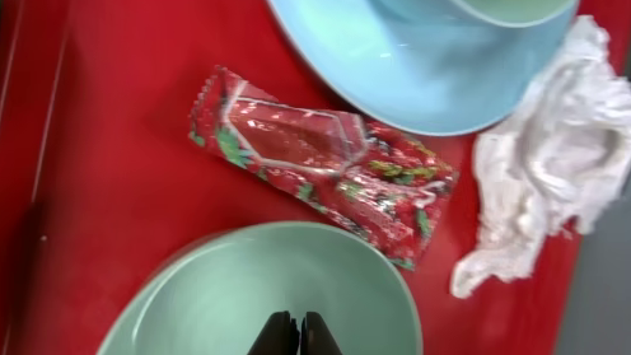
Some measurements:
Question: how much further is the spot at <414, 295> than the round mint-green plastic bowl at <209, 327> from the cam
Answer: 2.4 inches.

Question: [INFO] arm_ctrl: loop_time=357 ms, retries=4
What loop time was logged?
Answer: The logged loop time was 357 ms.

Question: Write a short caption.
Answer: Dishes, a red wrapper and a crumpled white item on a red surface.

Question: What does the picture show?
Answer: A red surface holds a shiny red printed wrapper, a pale green bowl, a light blue dish with a greenish container on it, and a crumpled white tissue-like item, with dark gripper tips at the bottom edge.

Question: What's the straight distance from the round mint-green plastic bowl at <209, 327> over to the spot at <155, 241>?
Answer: 1.6 inches.

